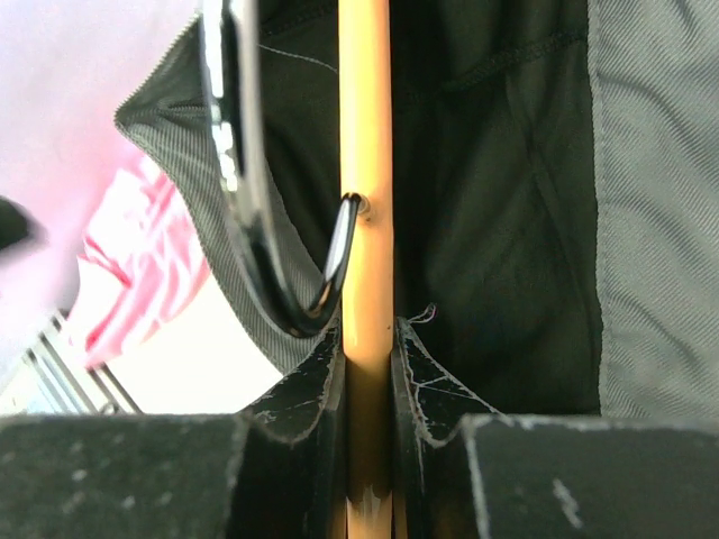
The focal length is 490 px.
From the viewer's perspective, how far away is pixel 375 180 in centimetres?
10.6

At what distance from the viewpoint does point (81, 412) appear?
65.7cm

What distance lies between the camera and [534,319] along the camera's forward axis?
6.80 inches

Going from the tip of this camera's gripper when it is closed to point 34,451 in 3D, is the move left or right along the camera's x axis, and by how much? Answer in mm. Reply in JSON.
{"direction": "left", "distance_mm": 26}

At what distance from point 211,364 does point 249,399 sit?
0.071 meters

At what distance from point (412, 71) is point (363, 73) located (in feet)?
0.282

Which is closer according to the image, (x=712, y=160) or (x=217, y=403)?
(x=712, y=160)

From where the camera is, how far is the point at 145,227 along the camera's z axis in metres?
0.633

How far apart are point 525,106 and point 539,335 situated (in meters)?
0.084

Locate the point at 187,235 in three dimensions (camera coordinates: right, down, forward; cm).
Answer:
(-21.7, -4.3, 61.9)

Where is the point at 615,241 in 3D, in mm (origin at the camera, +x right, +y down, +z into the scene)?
(87, -9, 162)

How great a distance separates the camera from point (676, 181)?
5.91 inches

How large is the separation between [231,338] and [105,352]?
0.601 ft

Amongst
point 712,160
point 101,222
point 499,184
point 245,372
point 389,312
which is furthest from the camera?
point 101,222

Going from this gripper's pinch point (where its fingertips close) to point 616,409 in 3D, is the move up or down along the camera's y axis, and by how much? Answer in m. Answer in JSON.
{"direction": "down", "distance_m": 0.031}

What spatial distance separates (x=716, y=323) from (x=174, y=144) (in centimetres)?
17.5

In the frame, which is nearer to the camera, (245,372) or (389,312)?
(389,312)

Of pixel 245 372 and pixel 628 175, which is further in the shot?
pixel 245 372

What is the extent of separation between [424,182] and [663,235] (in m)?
0.082

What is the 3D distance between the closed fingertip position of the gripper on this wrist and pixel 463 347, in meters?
0.045

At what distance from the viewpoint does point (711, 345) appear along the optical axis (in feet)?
0.480

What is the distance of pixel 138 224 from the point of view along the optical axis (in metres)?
0.637

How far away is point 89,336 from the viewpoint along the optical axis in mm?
649

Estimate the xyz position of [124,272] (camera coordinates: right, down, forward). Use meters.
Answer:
(-0.305, 0.004, 0.639)

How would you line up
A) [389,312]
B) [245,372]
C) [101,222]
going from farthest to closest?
[101,222]
[245,372]
[389,312]

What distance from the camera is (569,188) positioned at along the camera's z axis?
0.172 m

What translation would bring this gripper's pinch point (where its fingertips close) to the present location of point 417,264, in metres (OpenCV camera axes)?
(0.018, -0.019, 0.029)
